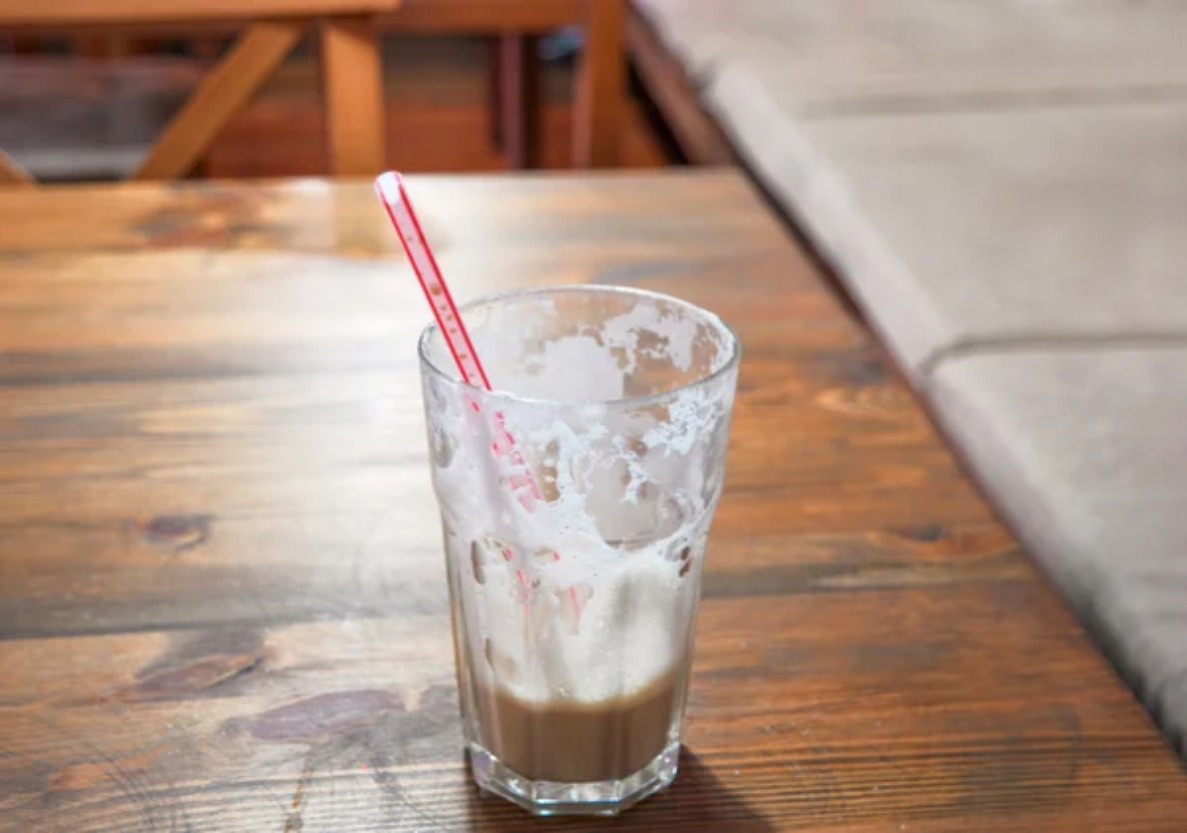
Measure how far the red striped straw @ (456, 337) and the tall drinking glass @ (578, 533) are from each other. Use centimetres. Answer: 6.5
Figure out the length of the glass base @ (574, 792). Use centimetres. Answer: 5.7
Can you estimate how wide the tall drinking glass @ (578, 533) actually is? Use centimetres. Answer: 7.4
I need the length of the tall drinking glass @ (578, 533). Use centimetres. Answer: 14.9
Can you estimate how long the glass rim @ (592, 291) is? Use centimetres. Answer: 9.0
